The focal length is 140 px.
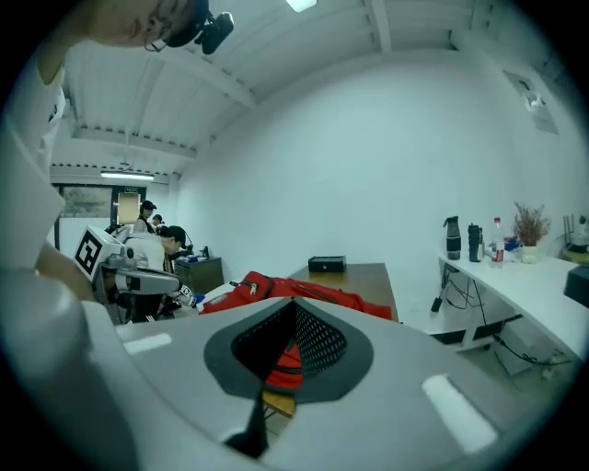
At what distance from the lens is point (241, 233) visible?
1.610 m

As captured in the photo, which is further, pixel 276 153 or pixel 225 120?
pixel 225 120

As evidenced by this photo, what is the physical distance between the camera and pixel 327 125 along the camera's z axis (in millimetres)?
1001

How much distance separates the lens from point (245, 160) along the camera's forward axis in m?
1.514

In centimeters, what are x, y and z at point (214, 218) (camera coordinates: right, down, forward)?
(-120.8, -21.3, 191.4)

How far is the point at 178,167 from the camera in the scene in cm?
270.8

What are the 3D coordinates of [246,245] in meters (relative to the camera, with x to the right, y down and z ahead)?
(-0.581, 0.147, 1.585)

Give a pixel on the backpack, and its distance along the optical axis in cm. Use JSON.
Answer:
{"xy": [295, 292], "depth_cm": 37.9}

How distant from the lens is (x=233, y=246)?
1.715m

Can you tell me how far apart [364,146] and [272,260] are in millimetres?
1294

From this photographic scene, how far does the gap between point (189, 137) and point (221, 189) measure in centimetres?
143.3

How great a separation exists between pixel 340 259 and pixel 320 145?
928 mm

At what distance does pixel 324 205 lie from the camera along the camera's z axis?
1083 millimetres

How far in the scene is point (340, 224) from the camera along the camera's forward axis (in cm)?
102.7

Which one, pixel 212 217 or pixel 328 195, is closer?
pixel 328 195

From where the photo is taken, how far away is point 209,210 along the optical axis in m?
1.998

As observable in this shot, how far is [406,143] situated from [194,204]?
314.1 cm

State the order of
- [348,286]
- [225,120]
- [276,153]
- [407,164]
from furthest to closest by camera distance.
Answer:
[225,120] → [276,153] → [407,164] → [348,286]
